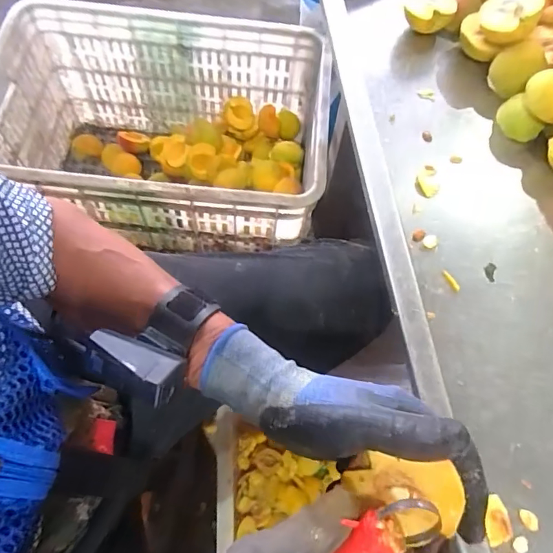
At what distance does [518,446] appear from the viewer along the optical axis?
0.385 meters

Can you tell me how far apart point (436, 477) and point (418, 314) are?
0.533 feet

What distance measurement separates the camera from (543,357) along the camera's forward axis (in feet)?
1.385

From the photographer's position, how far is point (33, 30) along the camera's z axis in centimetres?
81.9

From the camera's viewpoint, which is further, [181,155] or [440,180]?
[181,155]

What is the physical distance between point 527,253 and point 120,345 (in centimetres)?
39.7

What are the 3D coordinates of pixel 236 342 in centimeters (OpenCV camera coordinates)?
(-2.7, 4.4, 30.5)

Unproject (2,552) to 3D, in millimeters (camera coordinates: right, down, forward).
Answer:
(-130, 132, 211)

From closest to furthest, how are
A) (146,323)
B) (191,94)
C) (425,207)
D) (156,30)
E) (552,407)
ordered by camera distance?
(146,323) < (552,407) < (425,207) < (156,30) < (191,94)

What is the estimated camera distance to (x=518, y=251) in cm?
46.8

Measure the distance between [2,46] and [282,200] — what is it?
514mm

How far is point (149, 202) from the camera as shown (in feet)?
2.205

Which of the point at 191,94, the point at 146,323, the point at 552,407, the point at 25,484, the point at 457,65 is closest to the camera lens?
the point at 25,484

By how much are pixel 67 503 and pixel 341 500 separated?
21.9cm

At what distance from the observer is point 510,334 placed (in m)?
0.431

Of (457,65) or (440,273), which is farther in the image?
(457,65)

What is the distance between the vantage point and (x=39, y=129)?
0.849 meters

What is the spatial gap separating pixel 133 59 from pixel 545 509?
0.890 m

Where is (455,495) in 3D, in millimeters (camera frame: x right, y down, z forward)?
(94, 116, 239)

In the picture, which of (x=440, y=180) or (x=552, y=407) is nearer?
(x=552, y=407)

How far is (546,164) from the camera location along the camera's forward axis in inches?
20.72

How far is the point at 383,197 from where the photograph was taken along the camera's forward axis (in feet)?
1.420

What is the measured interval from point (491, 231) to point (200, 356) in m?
0.334
